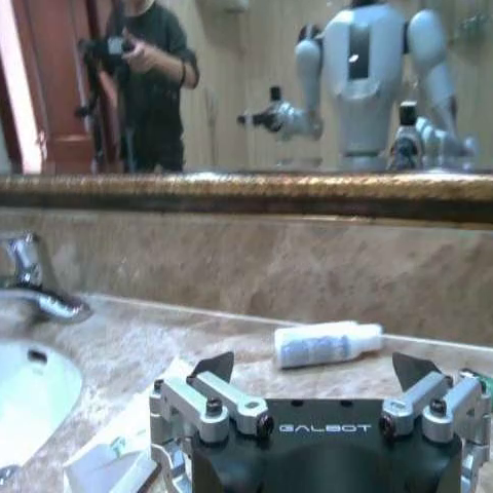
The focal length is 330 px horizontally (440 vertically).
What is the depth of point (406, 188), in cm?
42.6
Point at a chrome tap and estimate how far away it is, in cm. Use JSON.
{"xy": [32, 282], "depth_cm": 54.9}
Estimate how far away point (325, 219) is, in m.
0.48
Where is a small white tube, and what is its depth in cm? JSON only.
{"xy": [340, 341], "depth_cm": 42.8}
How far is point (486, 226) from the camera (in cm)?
42.0
